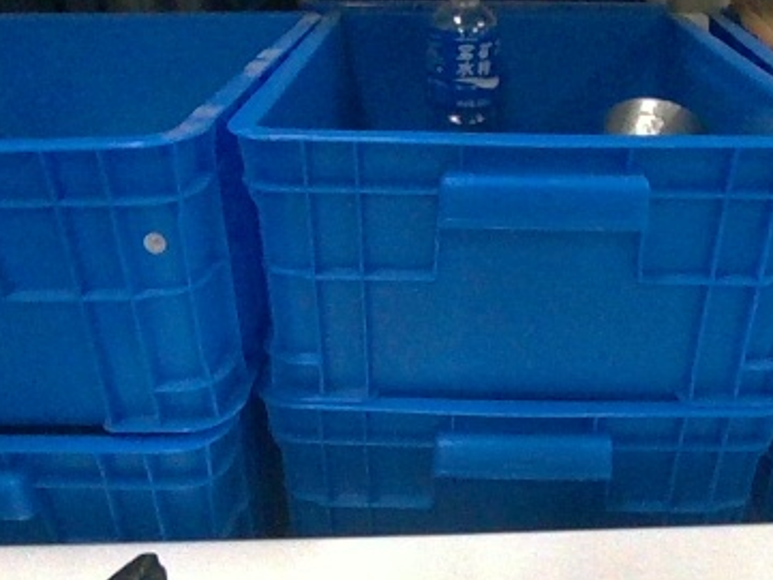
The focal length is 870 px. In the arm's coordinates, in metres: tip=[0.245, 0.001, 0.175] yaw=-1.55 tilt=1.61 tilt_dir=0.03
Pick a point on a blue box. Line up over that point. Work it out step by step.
Blue box: at (547, 257)
Going straight down, the gripper lands: below the image
Error right in the image ≈ 0.039 m
Error up in the image ≈ 0.348 m
Image right, in the arm's axes = (cos(yaw), sin(yaw)) = (cos(-1.55), sin(-1.55)) = (0.021, -1.000)
Image up, in the arm's axes = (-sin(yaw), cos(yaw)) = (1.000, 0.021)
Move = error right × image right + error up × image up = 0.039 × (0.021, -1.000) + 0.348 × (1.000, 0.021) = (0.349, -0.032) m
Goal = tip + move = (0.245, 0.001) + (0.349, -0.032) = (0.594, -0.031) m
Length of the move = √(0.349² + (-0.032)²) = 0.350 m
Lined up before moving (within 0.02 m)? 0.350 ≥ 0.02, so no
